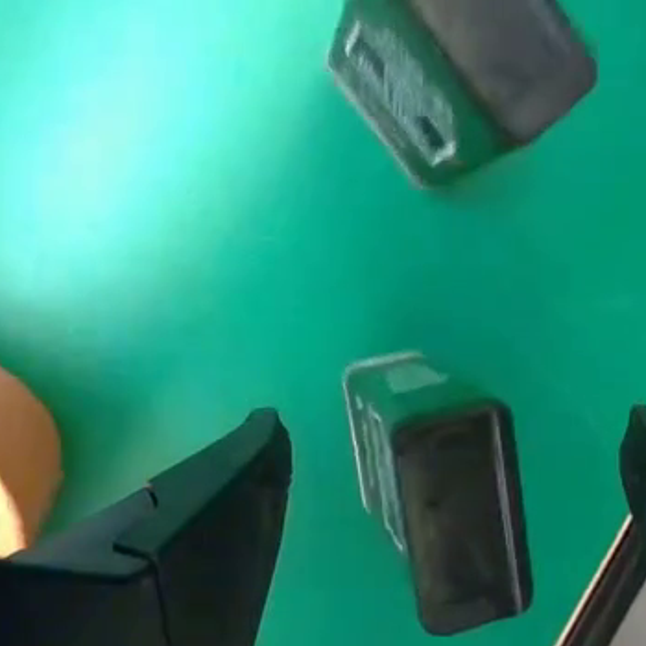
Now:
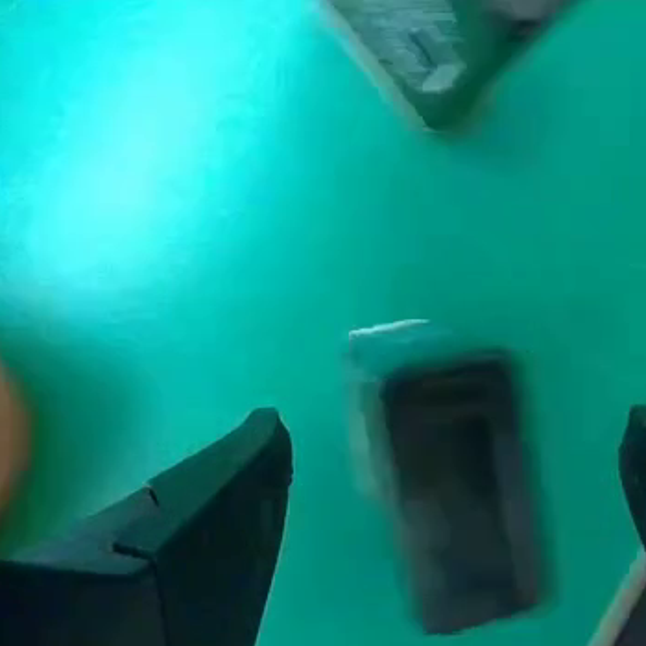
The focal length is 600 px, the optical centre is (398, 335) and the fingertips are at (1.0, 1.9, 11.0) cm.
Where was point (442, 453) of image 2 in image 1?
[443, 486]
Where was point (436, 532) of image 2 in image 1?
[438, 551]
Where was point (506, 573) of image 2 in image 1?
[496, 584]
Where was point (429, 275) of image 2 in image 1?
[422, 312]
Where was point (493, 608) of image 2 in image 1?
[485, 613]
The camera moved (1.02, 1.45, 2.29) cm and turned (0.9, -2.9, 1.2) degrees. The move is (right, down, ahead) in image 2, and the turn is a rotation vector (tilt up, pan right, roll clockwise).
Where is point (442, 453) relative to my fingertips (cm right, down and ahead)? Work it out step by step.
In image 1: (443, 486)
Lens distortion: small
With the camera's turn undone = (443, 486) rotated by (-0.9, 2.9, -1.2) degrees = (477, 496)
Shift in y = 496 - 453 = 43 px
Pixels from centre = 496 - 335 = 161 px
Depth = (focal length * move down - pixels from centre * move ahead) / shift = (600 * 1.45 - 161 * 2.29) / 43 = (870 - 368.69) / 43 = 501.31 / 43 = 11.7 cm
Right of the camera = (x - centre x) * depth / focal length = (442 - 398) * 11.7 / 600 = 0.9 cm
Down from the camera = (y - centre y) * depth / focal length = (453 - 335) * 11.7 / 600 = 2.3 cm
From the fingertips = (right, down, depth) - fingertips = (0.9, 2.3, 11.7) - (1.0, 1.9, 11.0) = (-0.1, 0.4, 0.7) cm
If I closed now, would that point be between the fingertips? maybe
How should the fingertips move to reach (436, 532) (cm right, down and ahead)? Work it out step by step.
In image 1: (438, 551)
Lens distortion: small
With the camera's turn undone = (438, 551) rotated by (-0.9, 2.9, -1.2) degrees = (474, 562)
Shift in x = 474 - 436 = 38 px
Pixels from centre = 474 - 398 = 76 px
Depth = (focal length * move right - pixels from centre * move ahead) / shift = (600 * 1.02 - 76 * 2.29) / 38 = (612 - 174.04) / 38 = 437.96 / 38 = 11.5 cm
Right of the camera = (x - centre x) * depth / focal length = (436 - 398) * 11.5 / 600 = 0.7 cm
Down from the camera = (y - centre y) * depth / focal length = (532 - 335) * 11.5 / 600 = 3.8 cm
From the fingertips = (right, down, depth) - fingertips = (0.7, 3.8, 11.5) - (1.0, 1.9, 11.0) = (-0.3, 1.9, 0.5) cm
If I closed now, would that point be between the fingertips? no
